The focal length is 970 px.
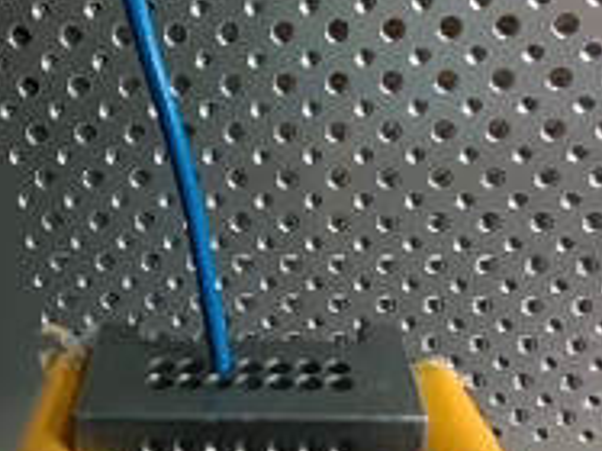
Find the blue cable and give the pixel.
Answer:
[175, 104]

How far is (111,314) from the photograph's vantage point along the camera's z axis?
0.41 meters

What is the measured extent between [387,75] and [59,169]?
0.438 ft

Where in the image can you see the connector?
(252, 413)

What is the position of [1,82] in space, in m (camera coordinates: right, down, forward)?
(-0.114, -0.055, 0.364)

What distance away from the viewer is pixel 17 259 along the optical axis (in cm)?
40.2

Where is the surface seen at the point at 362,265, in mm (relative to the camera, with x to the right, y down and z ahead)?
(25, 16, 394)

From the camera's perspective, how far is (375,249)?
15.35 inches

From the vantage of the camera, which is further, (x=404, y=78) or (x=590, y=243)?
(x=590, y=243)

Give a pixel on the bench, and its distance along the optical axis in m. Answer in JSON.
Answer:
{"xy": [597, 153], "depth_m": 0.365}

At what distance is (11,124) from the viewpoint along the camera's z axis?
1.221 ft

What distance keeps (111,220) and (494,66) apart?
0.527 ft

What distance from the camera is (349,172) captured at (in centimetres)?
37.4

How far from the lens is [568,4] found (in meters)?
0.34

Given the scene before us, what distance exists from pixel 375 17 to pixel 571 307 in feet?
0.47

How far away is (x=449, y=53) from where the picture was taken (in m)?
0.35

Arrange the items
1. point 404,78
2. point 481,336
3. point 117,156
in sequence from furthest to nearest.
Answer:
point 481,336
point 117,156
point 404,78

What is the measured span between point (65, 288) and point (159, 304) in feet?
0.13

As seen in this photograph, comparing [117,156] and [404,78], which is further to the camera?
[117,156]

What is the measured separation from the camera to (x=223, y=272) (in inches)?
15.73
